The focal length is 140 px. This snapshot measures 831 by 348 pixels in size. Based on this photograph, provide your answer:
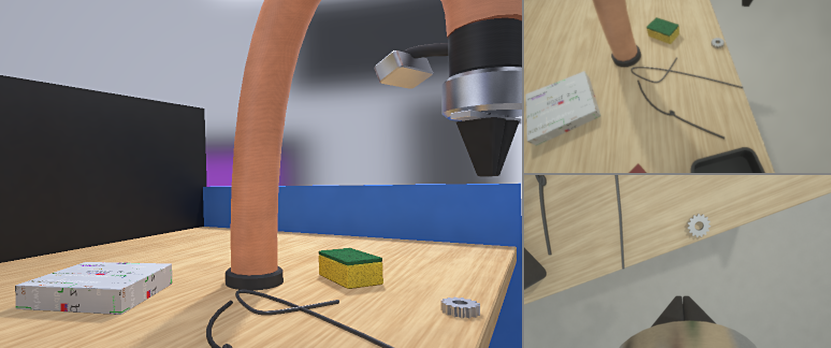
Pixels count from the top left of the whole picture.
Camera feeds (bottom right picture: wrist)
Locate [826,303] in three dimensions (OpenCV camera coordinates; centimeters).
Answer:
(147.5, 41.1, 141.9)

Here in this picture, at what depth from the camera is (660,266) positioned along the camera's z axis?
4.328ft

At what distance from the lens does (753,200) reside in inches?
9.79

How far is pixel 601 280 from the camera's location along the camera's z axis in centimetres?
139.1

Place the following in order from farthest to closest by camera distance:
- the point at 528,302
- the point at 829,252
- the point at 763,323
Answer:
the point at 763,323, the point at 829,252, the point at 528,302

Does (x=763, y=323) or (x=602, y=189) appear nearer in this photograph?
(x=602, y=189)

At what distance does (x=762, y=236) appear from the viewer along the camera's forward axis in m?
1.19

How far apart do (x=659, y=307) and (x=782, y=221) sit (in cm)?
134.7

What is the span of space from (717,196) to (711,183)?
24 mm

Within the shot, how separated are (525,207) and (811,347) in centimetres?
253.5

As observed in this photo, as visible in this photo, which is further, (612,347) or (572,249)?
(612,347)

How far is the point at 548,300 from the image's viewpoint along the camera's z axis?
1502mm

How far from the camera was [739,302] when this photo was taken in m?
1.45

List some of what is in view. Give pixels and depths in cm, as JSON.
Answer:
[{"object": "gear", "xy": [704, 226], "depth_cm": 25.6}]

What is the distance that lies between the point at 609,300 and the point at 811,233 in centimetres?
192.7

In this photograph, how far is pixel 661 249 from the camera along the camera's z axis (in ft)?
0.94

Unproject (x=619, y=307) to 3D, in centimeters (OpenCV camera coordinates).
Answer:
(-61.6, 48.9, 151.4)

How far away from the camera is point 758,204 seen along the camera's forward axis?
0.823 ft
